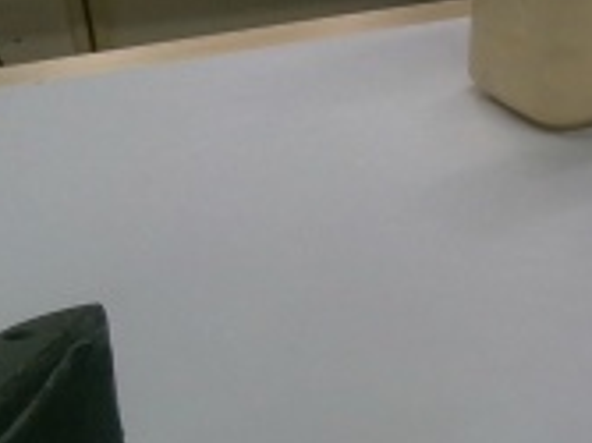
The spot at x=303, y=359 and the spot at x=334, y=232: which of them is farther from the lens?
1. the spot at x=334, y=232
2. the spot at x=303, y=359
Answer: 1.
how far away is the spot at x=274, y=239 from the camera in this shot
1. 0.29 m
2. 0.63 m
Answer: 1.
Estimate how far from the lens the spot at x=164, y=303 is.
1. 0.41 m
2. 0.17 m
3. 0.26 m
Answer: 3.
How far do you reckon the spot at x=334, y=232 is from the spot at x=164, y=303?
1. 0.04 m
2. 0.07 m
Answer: 2.
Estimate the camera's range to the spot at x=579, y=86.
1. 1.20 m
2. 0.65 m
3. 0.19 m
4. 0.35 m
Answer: 4.
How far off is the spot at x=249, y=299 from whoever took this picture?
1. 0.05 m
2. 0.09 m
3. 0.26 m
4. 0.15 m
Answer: 3.
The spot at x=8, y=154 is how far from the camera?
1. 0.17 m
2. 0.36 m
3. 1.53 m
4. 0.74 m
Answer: 2.
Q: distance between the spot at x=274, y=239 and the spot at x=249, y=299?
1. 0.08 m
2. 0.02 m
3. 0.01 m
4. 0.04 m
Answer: 4.
